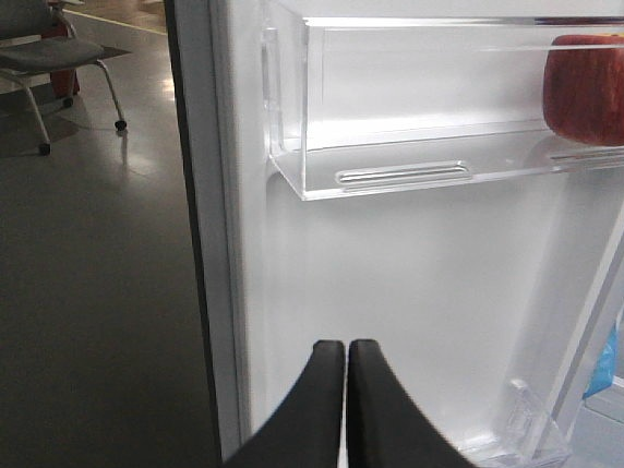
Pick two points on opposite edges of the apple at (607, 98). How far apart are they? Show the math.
Real size ≈ 6.9 cm
Endpoints: (607, 34), (607, 145)
Apparent size = 145 - 34 = 111 px
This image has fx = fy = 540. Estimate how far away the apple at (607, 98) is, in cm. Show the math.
Depth = focal length · real size / apparent size = 540 · 6.9 / 111 = 33.6 cm
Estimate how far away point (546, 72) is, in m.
0.348
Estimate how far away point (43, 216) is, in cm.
219.2
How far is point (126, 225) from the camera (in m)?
2.126
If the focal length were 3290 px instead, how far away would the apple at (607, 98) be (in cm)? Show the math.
Depth = focal length · real size / apparent size = 3290 · 6.9 / 111 = 204.5 cm
